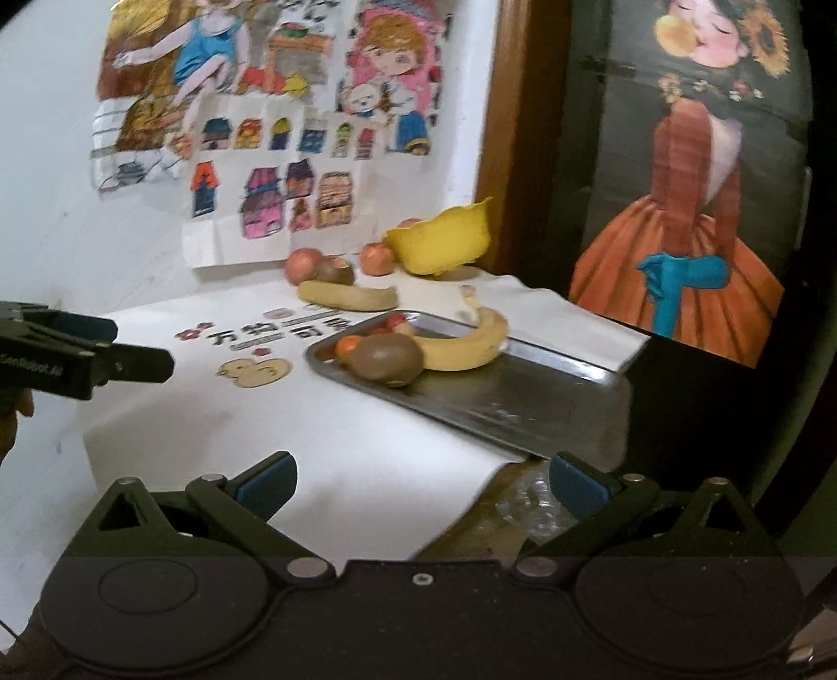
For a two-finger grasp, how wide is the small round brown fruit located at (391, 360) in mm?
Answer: Looks like 62mm.
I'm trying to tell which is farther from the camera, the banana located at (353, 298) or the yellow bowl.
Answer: The yellow bowl is further.
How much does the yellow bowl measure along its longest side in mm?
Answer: About 172mm.
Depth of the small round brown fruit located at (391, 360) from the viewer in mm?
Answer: Somewhere near 328mm.
